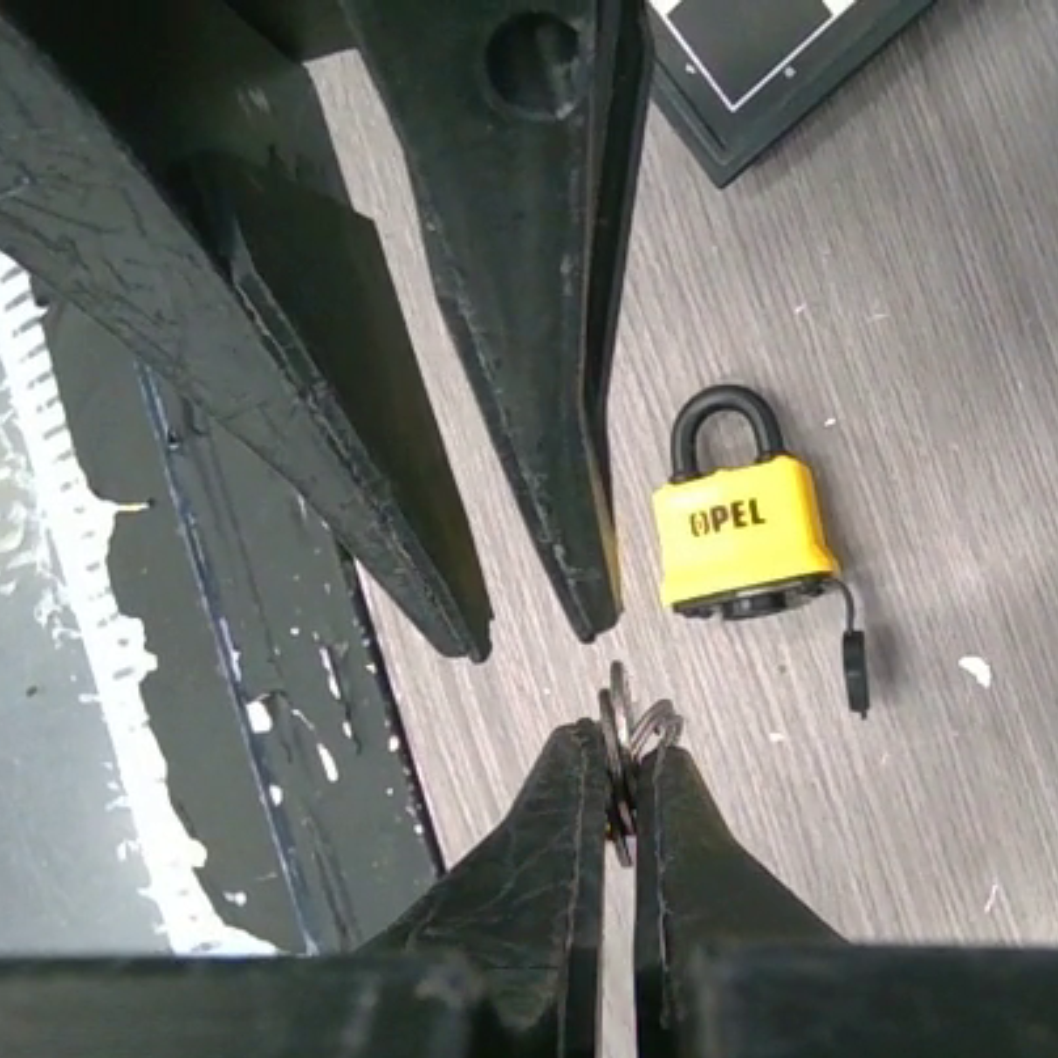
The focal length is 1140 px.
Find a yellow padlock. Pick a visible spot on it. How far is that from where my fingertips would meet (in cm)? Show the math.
Where the fingertips would meet: at (627, 761), depth ~ 14.9 cm
Yellow padlock: at (747, 564), depth ~ 31.5 cm
Forward = object depth - fingertip depth = 31.5 - 14.9 = 16.6 cm
Right of the fingertips ~ 3.0 cm
Down from the fingertips ~ -3.6 cm
Straight-line distance = sqrt(forward**2 + right**2 + down**2) = sqrt(16.6**2 + 3.0**2 + (-3.6)**2) = 17.2 cm
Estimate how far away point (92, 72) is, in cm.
8.7
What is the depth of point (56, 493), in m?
0.443
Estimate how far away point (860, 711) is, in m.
0.316
